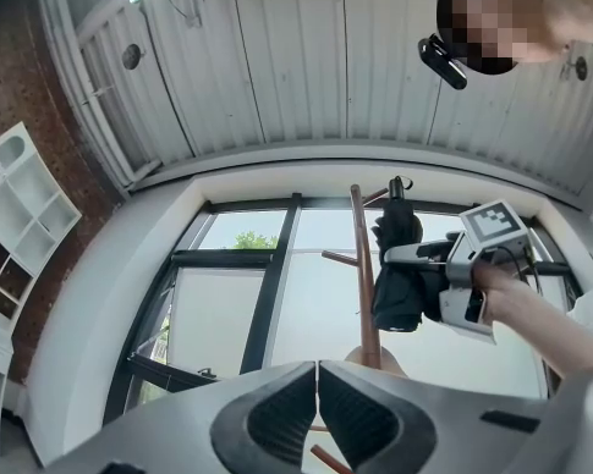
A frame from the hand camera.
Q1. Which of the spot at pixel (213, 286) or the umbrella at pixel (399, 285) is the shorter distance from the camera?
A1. The umbrella at pixel (399, 285), it seems.

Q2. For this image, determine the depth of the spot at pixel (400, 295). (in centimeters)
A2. Looks like 21.5 centimeters.

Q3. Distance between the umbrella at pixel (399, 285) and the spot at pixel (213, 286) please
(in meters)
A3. About 1.286 meters apart.

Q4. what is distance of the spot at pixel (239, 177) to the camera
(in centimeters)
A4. Maybe 157.7 centimeters.

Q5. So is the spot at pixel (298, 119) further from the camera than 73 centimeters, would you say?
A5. Yes.

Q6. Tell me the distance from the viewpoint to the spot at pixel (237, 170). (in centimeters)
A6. Its depth is about 156.7 centimeters.

